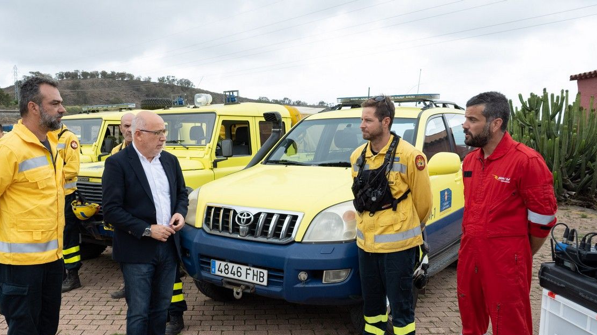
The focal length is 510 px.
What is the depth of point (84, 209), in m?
5.777
